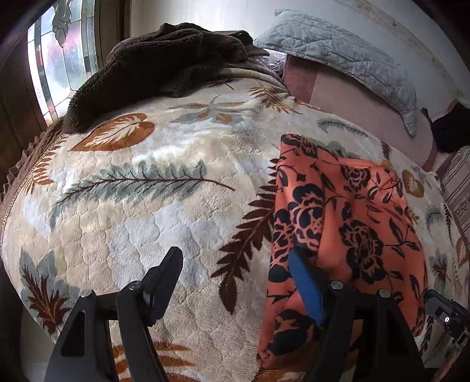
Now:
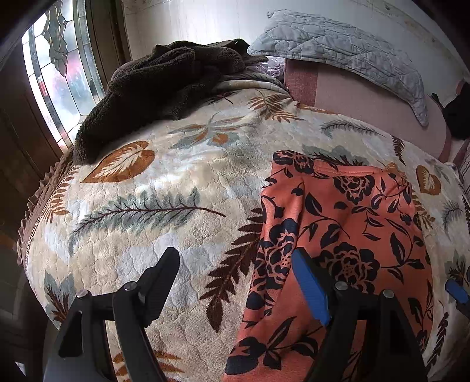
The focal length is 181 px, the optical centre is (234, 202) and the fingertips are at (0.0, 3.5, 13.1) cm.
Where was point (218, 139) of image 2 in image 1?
[222, 118]
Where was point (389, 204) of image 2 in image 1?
[383, 196]
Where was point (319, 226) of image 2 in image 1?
[337, 201]
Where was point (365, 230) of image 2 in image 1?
[367, 213]
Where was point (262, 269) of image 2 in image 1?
[282, 239]
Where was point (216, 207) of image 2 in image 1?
[225, 181]
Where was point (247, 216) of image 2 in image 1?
[256, 192]
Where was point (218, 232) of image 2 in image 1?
[228, 206]
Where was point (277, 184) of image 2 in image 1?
[288, 162]
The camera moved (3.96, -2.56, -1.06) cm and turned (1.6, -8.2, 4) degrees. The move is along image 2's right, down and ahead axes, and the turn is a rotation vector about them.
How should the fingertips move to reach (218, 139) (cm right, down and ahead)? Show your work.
Match in image 1: (222, 118)
Lens distortion: small
Corrected for the turn = (222, 118) rotated by (-1.6, 8.2, -4) degrees = (242, 124)
Shift in x = 242 − 218 = 24 px
Pixels from centre = 242 − 234 = 8 px
Depth = (focal length × move right − pixels from centre × move ahead) / shift = (181 × 3.96 − 8 × (-1.06)) / 24 = (716.76 − (-8.48)) / 24 = 725.24 / 24 = 30.2 cm
Right of the camera ≈ -2.7 cm
Down from the camera ≈ -11.0 cm
From the fingertips = (right, down, depth) − fingertips = (-2.7, -11.0, 30.2) − (0.0, 3.5, 13.1) = (-2.7, -14.5, 17.1) cm
Is that point where the fingertips would close? no
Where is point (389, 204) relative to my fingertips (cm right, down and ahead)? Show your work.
Match in image 1: (383, 196)
Lens distortion: too large to triangulate
Depth ≈ 17.7 cm
Right of the camera ≈ 21.0 cm
Down from the camera ≈ 0.4 cm
From the fingertips = (right, down, depth) − fingertips = (21.0, 0.4, 17.7) − (0.0, 3.5, 13.1) = (21.0, -3.1, 4.6) cm
Is that point where the fingertips would close? no
